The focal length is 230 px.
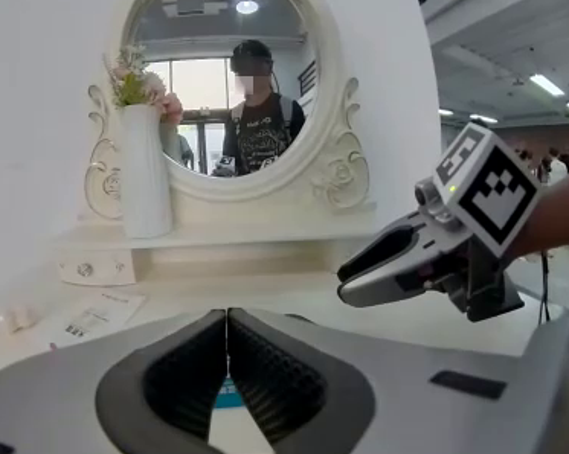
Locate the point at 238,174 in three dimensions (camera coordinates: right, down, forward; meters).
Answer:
(-0.099, -0.116, 0.489)

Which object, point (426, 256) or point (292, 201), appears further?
point (292, 201)

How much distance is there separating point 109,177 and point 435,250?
54.6 cm

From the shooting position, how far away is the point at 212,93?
1.485 feet

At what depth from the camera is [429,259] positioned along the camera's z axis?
182mm

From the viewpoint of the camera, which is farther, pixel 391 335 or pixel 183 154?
pixel 183 154

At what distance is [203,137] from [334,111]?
306 millimetres

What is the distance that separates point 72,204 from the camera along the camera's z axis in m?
0.39

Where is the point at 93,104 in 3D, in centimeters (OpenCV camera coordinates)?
(-40.2, -26.7, 34.3)

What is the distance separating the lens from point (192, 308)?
1.045 feet

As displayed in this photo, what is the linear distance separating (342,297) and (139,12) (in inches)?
26.70

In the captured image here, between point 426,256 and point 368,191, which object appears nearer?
point 426,256

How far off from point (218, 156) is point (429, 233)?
42.6 centimetres

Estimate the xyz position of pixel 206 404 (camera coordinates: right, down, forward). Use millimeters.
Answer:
(-31, 83, 89)

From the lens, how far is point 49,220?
1.261ft

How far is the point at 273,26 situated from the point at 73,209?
0.67 metres

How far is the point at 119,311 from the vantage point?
27.6 centimetres

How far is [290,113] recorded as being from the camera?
50.1 cm

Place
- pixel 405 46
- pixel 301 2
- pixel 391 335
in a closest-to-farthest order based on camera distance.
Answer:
1. pixel 391 335
2. pixel 301 2
3. pixel 405 46

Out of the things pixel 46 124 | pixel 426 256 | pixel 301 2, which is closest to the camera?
pixel 426 256

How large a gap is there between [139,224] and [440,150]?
2.751 feet

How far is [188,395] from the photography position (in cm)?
7.7

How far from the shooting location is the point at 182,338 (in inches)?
3.16
